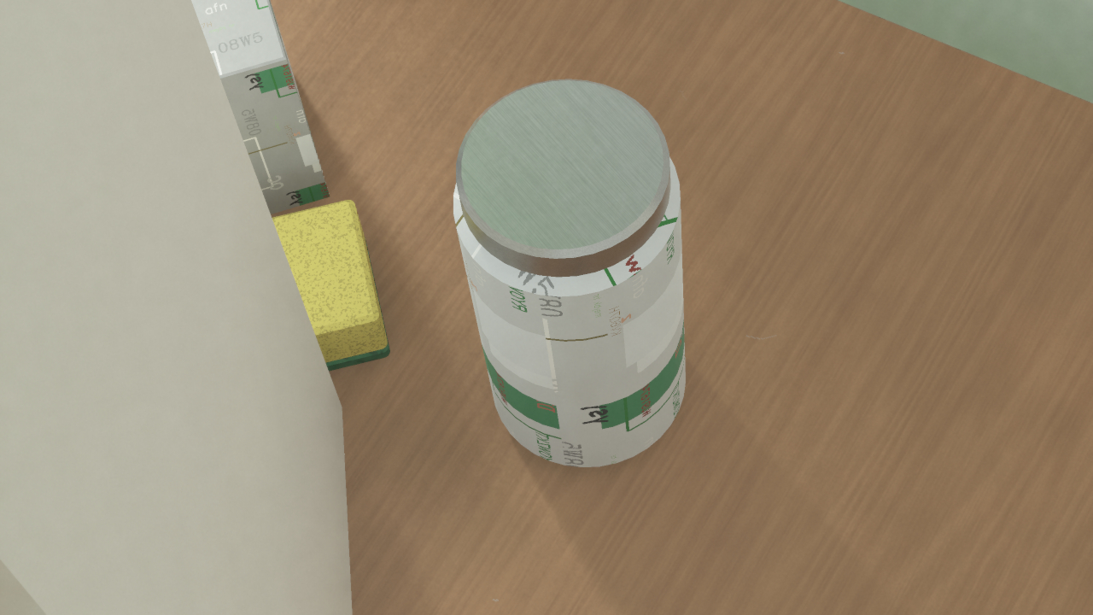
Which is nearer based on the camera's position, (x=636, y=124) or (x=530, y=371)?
(x=636, y=124)

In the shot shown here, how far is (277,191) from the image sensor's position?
0.77m

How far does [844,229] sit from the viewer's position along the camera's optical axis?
0.76 metres

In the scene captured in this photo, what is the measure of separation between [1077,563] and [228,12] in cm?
36.4

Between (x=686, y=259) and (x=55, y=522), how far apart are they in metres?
0.45

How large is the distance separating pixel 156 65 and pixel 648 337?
0.23 meters

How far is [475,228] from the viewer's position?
0.60 metres

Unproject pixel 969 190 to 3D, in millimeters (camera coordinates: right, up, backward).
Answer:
(166, 46, -764)

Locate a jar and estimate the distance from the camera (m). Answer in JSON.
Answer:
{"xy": [575, 269], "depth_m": 0.594}

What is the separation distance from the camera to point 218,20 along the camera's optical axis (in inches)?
28.14

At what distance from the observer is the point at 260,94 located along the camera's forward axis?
71.7cm

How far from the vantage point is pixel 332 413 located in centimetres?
70.8

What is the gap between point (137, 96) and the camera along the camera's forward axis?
0.44 meters

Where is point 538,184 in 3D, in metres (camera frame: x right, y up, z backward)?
(-0.002, 0.038, -0.599)

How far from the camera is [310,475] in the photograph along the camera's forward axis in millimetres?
636

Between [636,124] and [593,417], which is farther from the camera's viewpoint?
[593,417]

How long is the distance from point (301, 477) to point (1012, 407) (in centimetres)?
26.9

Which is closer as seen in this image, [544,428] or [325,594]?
[325,594]
